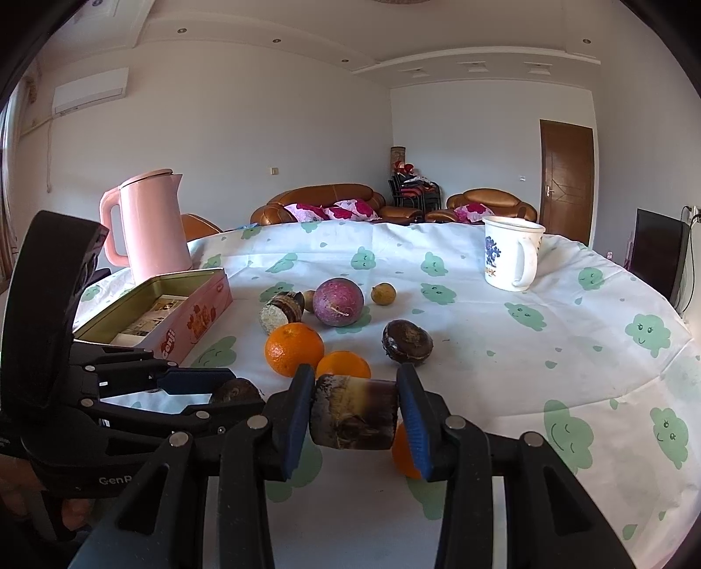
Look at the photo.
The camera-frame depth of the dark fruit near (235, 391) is 0.158 metres.
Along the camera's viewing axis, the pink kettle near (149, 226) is 0.380 metres out.
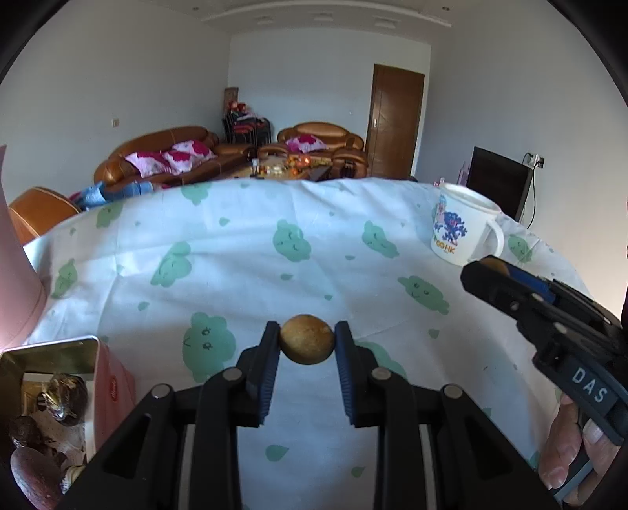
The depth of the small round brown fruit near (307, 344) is 0.103 metres.
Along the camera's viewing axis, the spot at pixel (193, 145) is 2.395 metres out.
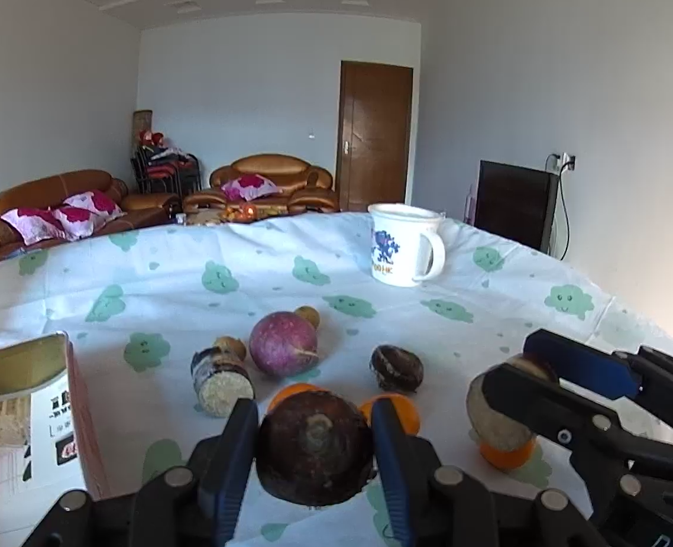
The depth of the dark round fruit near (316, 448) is 0.098 metres.
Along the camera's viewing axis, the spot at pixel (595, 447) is 0.077 metres out.
